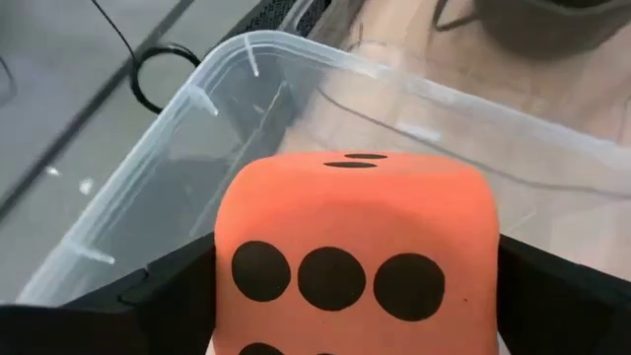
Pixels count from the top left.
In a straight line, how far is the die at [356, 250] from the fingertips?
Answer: approx. 0.030 meters
